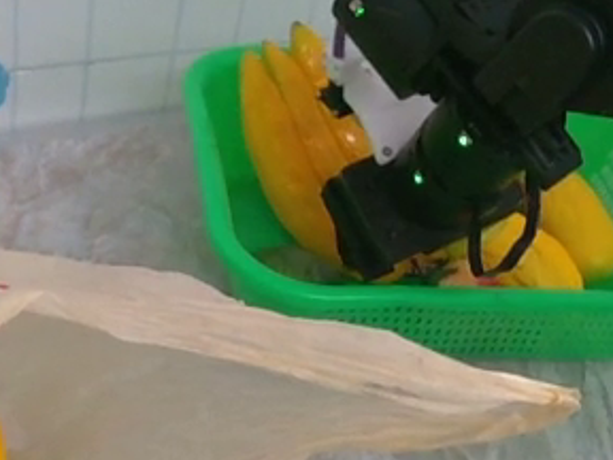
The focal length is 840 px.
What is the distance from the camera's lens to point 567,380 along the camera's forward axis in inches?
23.59

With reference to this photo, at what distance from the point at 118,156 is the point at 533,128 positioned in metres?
0.37

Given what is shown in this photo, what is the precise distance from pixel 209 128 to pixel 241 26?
23.3 centimetres

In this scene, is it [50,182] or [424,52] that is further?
[50,182]

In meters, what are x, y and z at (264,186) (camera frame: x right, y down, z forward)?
(-0.029, -0.029, 0.579)

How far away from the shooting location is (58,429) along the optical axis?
1.363ft

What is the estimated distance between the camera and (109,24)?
68.7cm

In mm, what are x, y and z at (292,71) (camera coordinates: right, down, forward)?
(-11, -108, 596)

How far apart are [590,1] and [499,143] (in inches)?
3.09

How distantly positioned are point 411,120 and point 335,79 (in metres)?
0.08

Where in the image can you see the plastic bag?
(96, 354)

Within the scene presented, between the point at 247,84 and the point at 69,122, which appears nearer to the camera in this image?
the point at 247,84

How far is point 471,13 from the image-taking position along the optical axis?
0.41m

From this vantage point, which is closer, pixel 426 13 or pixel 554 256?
pixel 426 13

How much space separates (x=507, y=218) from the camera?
20.78 inches

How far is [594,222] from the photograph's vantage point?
65.8cm

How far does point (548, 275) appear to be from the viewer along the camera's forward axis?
0.61 meters

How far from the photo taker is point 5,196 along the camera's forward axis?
1.989 feet
